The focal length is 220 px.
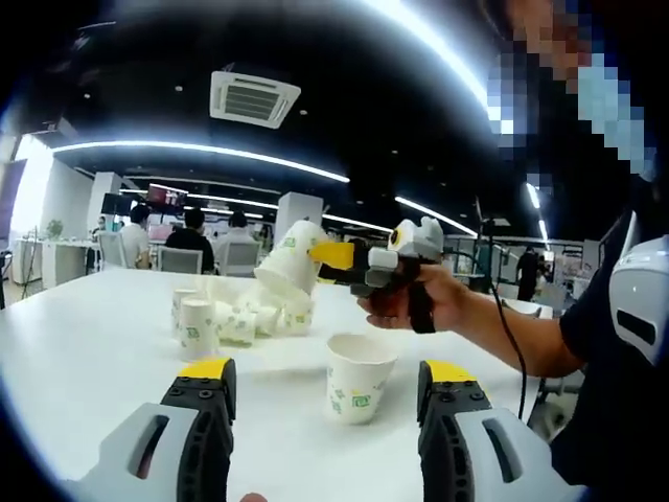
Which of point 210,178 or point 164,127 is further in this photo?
point 210,178

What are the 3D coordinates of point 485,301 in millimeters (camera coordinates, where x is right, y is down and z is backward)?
(202, 52, -238)

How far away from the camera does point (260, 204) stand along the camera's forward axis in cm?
517.0

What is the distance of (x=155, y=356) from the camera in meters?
0.220

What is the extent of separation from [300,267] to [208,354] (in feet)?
0.610

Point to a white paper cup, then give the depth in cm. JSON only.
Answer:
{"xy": [359, 377], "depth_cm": 17.1}

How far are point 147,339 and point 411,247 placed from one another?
0.431m

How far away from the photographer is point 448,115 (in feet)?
6.038

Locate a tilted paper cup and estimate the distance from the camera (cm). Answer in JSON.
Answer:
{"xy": [293, 259], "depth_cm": 23.3}

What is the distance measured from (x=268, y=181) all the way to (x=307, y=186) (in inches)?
37.44

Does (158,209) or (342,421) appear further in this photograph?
(158,209)

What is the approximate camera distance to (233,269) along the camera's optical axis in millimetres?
2318

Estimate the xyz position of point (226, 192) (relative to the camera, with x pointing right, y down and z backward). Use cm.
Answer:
(-261.8, -171.5, -487.5)

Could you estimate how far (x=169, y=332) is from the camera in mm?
308

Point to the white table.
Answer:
(84,356)

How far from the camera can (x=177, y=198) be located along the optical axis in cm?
240.3

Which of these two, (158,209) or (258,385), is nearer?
(258,385)

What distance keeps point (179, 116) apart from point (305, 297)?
11.302 ft

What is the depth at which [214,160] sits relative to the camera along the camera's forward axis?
146.68 inches

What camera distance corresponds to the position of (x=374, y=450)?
142 millimetres
